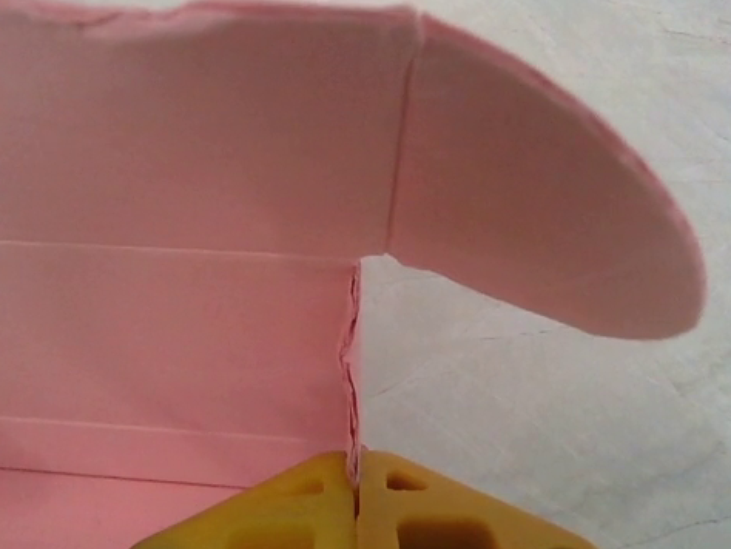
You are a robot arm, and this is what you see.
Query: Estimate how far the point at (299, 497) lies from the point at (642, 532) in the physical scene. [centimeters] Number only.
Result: 16.1
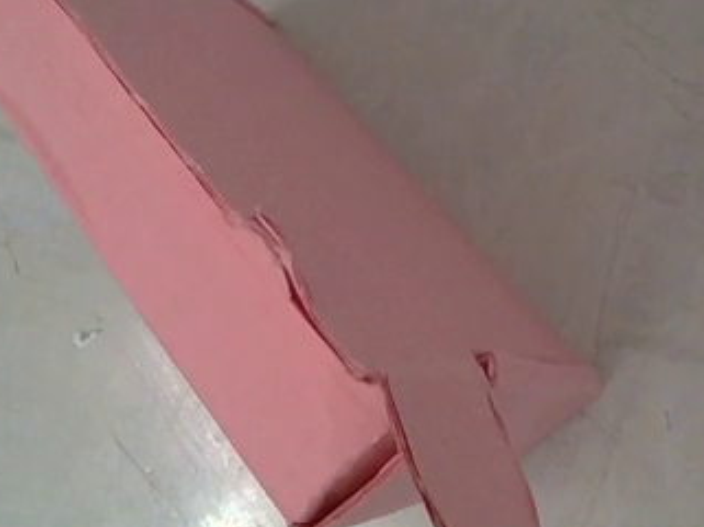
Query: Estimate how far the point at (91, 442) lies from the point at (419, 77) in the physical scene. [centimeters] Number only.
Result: 15.4
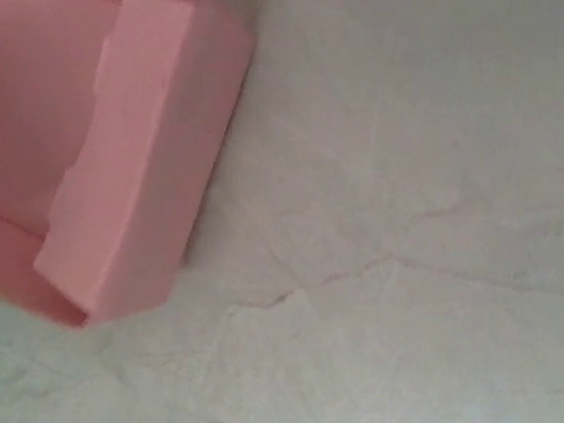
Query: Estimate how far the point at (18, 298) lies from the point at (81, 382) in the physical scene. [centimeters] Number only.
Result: 7.4
